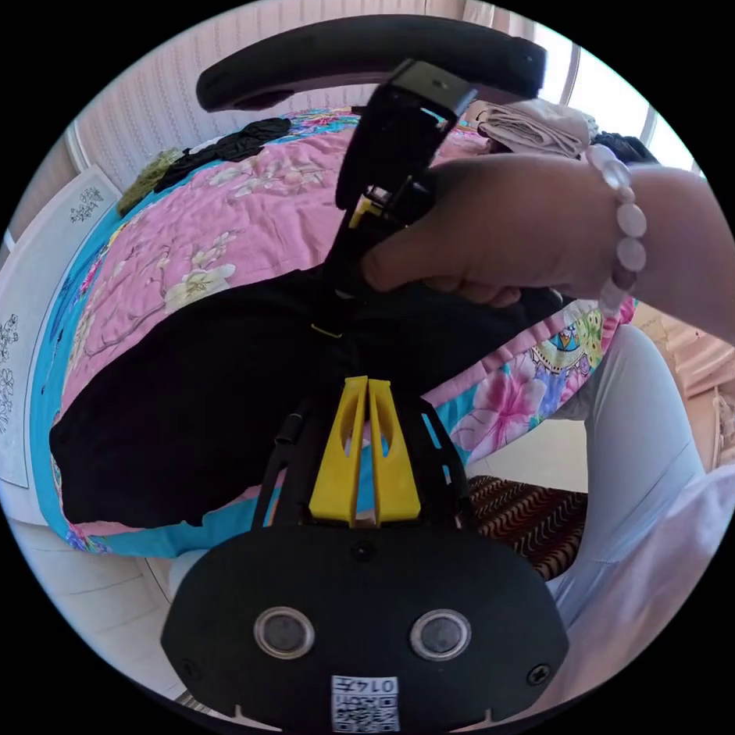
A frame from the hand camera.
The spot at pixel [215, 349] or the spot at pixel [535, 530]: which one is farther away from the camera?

The spot at pixel [535, 530]

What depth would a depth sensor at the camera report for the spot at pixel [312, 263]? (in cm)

25 cm

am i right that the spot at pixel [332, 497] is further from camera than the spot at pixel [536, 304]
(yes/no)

No

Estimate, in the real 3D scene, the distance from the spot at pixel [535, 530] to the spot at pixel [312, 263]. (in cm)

56 cm

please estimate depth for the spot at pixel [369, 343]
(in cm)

20 cm

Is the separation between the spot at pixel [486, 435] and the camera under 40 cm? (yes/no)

Yes

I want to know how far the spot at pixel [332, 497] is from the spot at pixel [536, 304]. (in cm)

29 cm

